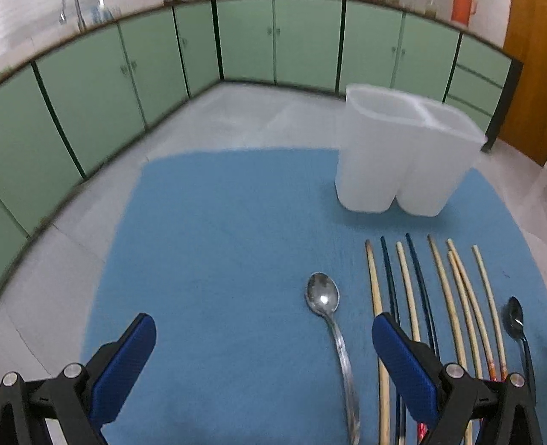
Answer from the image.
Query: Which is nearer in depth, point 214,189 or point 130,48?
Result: point 214,189
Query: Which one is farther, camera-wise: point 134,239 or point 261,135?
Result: point 261,135
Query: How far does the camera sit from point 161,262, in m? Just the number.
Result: 0.242
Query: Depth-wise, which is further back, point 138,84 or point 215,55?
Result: point 215,55
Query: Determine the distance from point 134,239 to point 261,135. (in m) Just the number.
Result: 1.174
